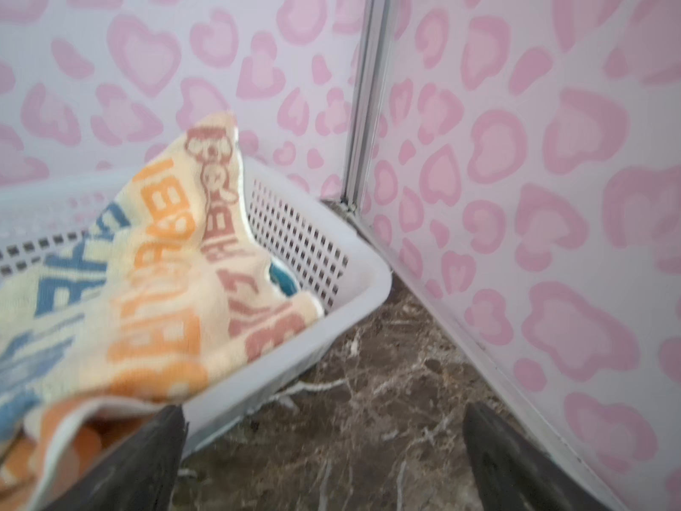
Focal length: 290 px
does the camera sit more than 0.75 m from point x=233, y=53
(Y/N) N.
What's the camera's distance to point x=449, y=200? 0.378 m.
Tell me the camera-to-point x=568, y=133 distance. 0.257 m.
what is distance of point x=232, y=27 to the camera 0.350 m.
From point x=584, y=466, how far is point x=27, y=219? 0.550 m.
